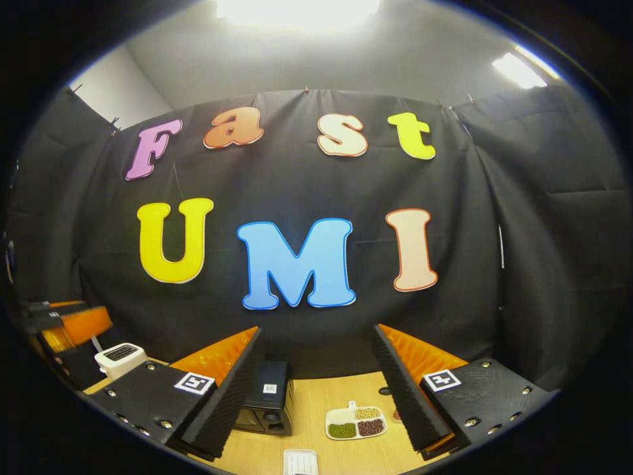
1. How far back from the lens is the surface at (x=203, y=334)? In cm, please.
54.5 cm.
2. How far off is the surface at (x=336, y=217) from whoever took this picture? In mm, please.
626 mm.
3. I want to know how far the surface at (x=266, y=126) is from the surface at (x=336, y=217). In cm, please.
45.4 cm.
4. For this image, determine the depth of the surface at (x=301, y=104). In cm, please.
68.6 cm.
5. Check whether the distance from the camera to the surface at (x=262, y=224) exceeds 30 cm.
Yes.
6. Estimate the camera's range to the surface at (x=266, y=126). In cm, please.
64.3 cm.
